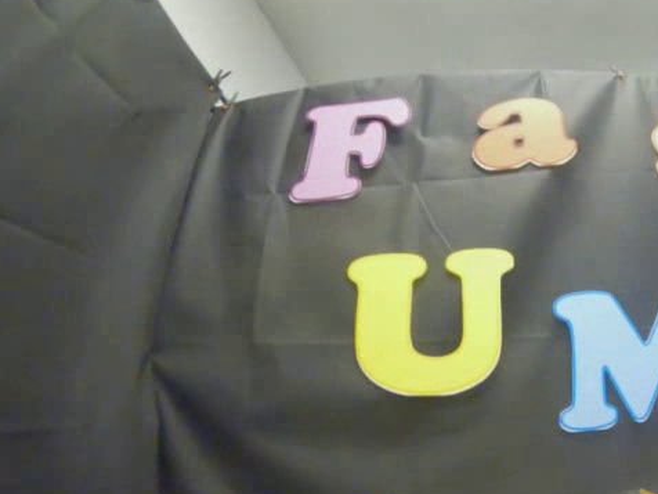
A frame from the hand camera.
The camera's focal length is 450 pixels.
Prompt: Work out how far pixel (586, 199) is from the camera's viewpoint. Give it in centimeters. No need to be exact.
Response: 90 centimeters

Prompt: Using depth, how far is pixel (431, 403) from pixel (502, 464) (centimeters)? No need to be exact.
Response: 20 centimeters

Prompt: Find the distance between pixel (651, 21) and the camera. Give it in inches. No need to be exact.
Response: 71 inches

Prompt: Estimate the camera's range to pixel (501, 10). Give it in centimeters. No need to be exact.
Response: 225 centimeters

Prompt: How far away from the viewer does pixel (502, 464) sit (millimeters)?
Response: 702 millimeters

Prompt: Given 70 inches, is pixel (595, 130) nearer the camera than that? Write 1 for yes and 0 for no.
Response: 1

